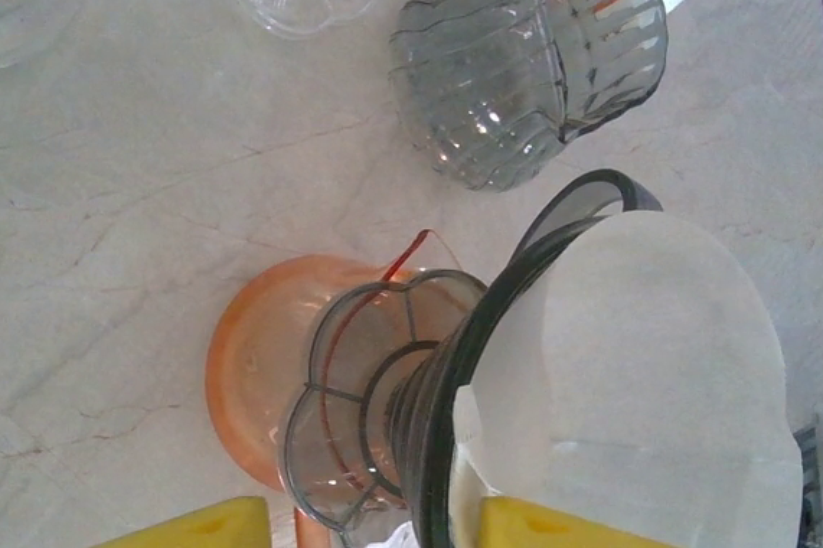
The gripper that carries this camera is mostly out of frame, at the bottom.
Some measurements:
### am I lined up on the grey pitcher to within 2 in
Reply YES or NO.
NO

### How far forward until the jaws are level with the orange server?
5.5 in

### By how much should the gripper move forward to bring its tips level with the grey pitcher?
7.4 in

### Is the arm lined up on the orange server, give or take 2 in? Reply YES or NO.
NO

